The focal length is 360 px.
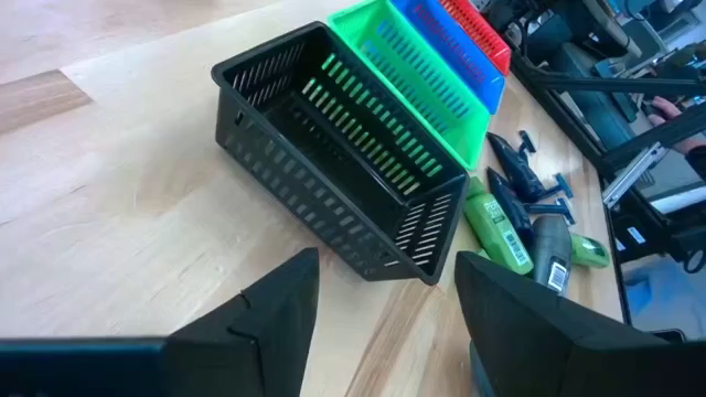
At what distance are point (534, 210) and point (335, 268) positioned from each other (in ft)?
0.971

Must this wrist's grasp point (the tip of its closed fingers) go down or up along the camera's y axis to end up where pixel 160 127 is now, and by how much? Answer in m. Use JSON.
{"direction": "up", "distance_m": 0.062}

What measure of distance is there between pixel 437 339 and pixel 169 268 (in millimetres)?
177

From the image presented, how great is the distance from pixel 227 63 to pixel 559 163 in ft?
1.912

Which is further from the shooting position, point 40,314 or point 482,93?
point 482,93

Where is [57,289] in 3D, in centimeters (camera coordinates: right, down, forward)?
(-12.3, 3.6, 14.6)

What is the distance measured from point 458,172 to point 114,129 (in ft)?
0.721

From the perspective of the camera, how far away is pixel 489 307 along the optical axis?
0.085 m

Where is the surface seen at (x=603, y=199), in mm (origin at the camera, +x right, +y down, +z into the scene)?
(456, -5, 650)

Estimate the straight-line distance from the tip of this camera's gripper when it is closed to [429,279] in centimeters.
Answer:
9.2

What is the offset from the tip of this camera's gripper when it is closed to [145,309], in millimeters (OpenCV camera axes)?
(-106, 30, 51)

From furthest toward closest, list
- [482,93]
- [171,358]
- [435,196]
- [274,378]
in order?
1. [482,93]
2. [435,196]
3. [274,378]
4. [171,358]

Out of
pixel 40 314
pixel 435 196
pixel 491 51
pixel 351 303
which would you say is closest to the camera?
pixel 40 314

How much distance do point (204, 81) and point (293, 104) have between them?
6.6cm

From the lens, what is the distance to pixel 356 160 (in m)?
0.290

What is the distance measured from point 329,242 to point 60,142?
0.488ft

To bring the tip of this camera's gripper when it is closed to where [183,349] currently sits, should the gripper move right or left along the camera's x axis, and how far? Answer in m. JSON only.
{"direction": "left", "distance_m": 0.028}

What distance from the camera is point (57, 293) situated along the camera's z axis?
0.476 ft

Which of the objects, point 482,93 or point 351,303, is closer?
point 351,303

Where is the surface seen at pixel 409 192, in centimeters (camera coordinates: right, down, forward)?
(4.4, -0.8, 29.4)

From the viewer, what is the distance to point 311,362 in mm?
192

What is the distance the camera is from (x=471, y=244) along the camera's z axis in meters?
0.324

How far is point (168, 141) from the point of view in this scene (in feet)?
0.672

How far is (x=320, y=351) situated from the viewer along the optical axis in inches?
7.77

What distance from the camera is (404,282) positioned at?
256 millimetres

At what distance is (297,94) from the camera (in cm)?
28.1

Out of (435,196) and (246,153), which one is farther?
(435,196)
